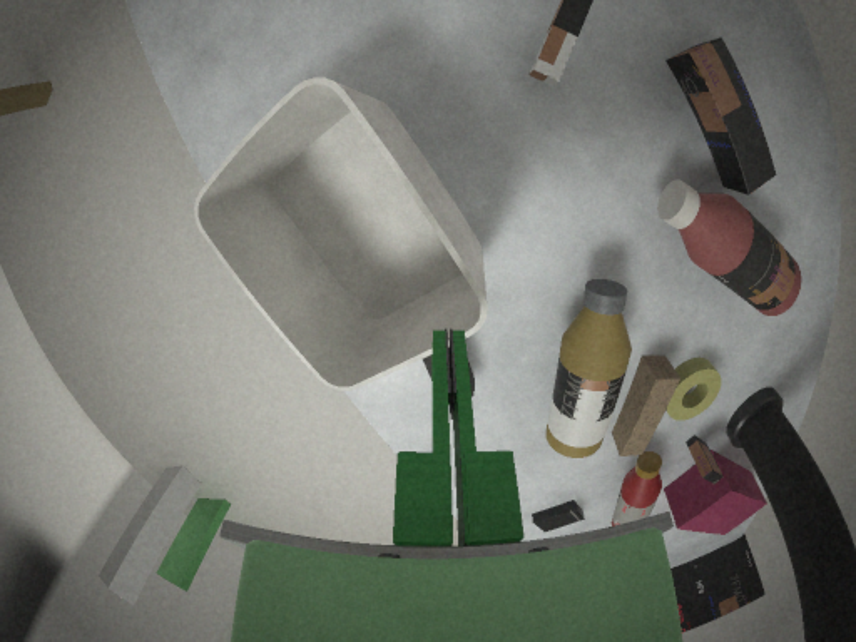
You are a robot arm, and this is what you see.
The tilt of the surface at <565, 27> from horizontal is 0°.
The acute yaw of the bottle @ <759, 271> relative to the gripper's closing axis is 17°.
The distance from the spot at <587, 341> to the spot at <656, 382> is 0.089 meters.
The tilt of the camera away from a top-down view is 30°.
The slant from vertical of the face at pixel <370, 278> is 90°.
